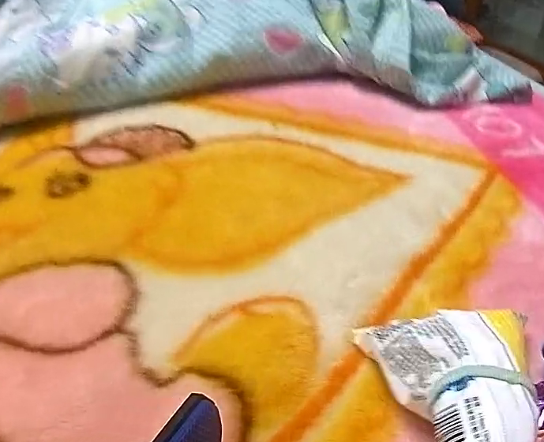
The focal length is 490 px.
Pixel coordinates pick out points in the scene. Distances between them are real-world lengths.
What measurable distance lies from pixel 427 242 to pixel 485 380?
125 mm

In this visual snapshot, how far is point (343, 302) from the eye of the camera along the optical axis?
8.27 inches

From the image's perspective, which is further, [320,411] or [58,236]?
[58,236]

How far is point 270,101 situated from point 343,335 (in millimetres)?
219

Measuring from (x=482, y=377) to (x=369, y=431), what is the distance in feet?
0.175

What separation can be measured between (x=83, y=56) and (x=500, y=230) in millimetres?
309

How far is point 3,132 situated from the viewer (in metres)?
0.330

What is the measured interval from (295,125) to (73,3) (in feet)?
0.824

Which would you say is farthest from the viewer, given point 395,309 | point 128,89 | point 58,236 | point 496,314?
point 128,89

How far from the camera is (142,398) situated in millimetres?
171

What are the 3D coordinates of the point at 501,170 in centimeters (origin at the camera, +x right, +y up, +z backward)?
(15.6, 3.8, -30.8)

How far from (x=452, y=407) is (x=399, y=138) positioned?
0.778 ft

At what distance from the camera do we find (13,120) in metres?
0.327

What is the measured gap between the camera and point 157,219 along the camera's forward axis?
25.2 centimetres

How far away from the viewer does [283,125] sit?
1.095ft

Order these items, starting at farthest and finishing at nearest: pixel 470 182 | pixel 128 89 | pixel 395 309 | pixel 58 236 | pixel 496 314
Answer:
pixel 128 89 > pixel 470 182 > pixel 58 236 > pixel 395 309 > pixel 496 314

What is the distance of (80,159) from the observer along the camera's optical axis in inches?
11.77

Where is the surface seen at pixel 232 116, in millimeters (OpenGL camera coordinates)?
(-30, 74, -342)

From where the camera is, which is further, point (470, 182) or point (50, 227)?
point (470, 182)

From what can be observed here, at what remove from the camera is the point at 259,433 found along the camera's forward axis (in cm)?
16.1

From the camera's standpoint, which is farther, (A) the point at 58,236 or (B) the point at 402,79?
(B) the point at 402,79

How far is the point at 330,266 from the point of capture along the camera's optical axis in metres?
0.228

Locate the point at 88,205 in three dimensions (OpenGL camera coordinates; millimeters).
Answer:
(-105, 10, -261)
